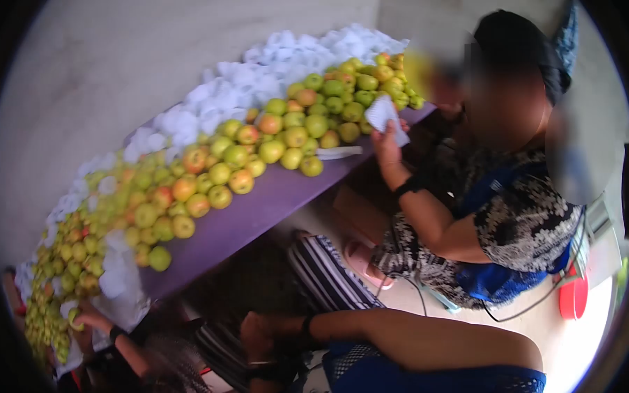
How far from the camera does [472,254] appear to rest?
326 millimetres

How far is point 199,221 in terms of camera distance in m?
0.522

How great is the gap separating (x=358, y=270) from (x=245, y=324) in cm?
56.1

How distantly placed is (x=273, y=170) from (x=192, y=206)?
0.815 feet

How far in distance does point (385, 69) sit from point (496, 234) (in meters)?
0.664

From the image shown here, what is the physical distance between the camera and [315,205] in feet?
3.015

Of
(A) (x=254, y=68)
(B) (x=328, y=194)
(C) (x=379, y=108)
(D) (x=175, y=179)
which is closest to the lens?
(C) (x=379, y=108)

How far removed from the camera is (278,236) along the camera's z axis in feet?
2.990

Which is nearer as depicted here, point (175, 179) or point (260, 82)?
point (175, 179)

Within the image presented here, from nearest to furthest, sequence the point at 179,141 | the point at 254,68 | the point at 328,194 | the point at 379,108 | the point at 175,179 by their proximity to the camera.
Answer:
the point at 379,108, the point at 175,179, the point at 179,141, the point at 254,68, the point at 328,194

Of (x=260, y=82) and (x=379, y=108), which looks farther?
(x=260, y=82)

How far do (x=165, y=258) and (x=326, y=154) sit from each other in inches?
21.21

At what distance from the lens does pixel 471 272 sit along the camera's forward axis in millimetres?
380

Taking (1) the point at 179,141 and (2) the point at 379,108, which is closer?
(2) the point at 379,108

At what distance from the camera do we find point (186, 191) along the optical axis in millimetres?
493

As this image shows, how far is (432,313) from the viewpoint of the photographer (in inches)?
30.73

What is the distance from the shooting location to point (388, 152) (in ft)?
1.457

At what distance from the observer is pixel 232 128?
0.580m

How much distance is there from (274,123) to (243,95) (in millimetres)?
210

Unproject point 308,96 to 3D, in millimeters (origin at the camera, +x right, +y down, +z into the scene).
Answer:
(-18, -302, 597)

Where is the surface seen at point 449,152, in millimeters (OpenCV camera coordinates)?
(476, -152, 635)

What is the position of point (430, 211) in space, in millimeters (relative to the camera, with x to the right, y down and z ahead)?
(233, 31, 386)

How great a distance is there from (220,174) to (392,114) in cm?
45.1
